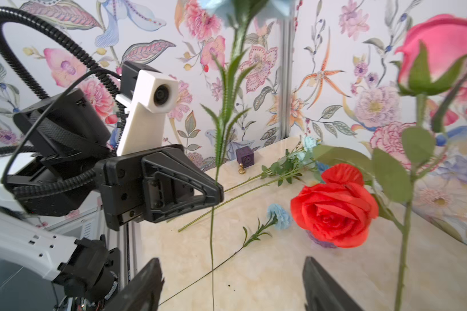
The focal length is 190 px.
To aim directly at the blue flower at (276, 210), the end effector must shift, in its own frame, down.
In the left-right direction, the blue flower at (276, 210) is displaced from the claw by 4.7 inches right.
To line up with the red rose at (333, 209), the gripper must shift right.
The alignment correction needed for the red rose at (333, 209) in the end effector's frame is 4.1 inches right and 1.6 inches down.
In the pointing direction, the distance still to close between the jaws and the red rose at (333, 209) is 3.7 inches.
